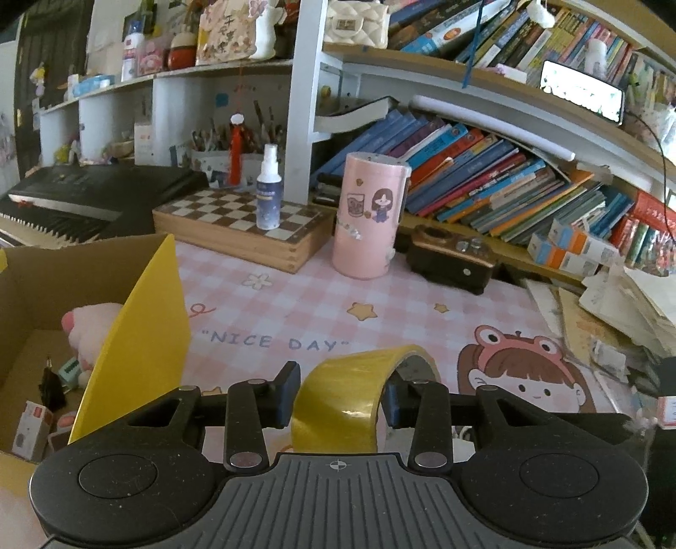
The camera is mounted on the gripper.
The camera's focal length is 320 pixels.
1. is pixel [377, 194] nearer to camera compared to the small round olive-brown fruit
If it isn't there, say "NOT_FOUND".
NOT_FOUND
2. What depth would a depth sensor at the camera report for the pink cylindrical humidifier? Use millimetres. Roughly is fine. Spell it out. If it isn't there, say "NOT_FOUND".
three hundred eighty-three millimetres
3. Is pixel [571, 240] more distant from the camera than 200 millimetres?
yep
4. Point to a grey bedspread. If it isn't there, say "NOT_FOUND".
NOT_FOUND
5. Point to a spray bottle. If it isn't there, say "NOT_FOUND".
[268, 190]
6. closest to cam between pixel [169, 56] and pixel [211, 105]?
pixel [169, 56]
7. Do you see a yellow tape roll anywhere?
yep
